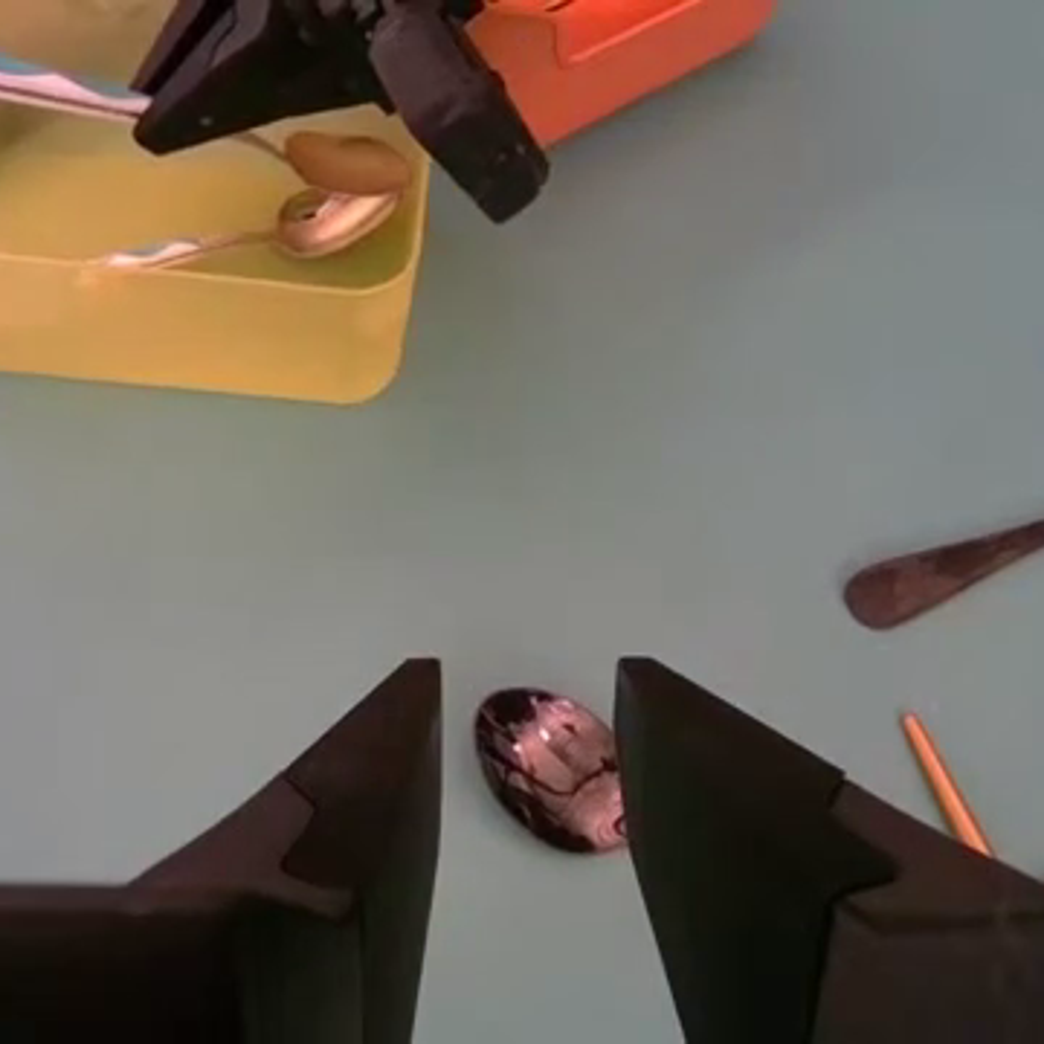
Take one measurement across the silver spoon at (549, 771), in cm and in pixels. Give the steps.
Physical size ≈ 4.3 cm
Opposite edges: (536, 690), (562, 847)
Apparent size = √((562 − 536)² + (847 − 690)²) = 159 px
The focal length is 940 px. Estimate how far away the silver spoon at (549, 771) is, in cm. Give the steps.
Distance from the camera = focal length × physical size / apparent size = 940 × 4.3 / 159 = 25.4 cm
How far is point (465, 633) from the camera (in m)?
0.289
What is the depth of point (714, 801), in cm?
7.6
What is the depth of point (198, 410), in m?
0.324
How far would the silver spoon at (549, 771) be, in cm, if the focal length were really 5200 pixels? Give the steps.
Distance from the camera = focal length × physical size / apparent size = 5200 × 4.3 / 159 = 140.6 cm
